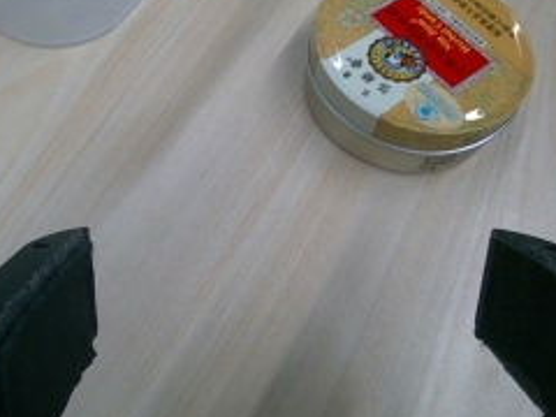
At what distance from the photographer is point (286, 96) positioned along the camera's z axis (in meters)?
0.18

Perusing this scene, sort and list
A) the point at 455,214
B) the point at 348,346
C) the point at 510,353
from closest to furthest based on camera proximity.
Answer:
the point at 510,353
the point at 348,346
the point at 455,214

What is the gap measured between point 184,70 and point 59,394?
0.13m

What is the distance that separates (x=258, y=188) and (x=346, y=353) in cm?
5.7

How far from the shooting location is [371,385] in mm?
139

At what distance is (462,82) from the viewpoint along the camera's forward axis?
15.8 centimetres

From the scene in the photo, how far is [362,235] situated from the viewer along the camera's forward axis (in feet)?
0.52

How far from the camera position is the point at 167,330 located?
139 mm

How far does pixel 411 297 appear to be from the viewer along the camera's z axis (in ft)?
0.50

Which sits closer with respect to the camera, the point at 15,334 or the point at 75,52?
the point at 15,334

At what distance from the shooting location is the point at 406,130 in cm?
14.8

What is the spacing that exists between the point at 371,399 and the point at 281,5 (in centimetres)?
14.5

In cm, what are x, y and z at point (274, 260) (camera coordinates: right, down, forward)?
(-0.1, 1.6, 15.1)

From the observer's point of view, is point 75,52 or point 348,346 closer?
point 348,346

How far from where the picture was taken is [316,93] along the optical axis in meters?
0.16

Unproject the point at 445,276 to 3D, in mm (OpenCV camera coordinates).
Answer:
(51, 21, 156)

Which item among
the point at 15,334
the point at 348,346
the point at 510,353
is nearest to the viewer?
the point at 15,334

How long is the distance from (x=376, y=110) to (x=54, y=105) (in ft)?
0.35

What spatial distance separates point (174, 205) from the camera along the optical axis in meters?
0.16

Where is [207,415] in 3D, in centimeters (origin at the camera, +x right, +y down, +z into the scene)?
(-1.9, 5.5, 13.1)

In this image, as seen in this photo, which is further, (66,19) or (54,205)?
(66,19)

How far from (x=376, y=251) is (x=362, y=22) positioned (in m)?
0.07

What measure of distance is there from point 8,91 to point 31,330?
0.419 feet
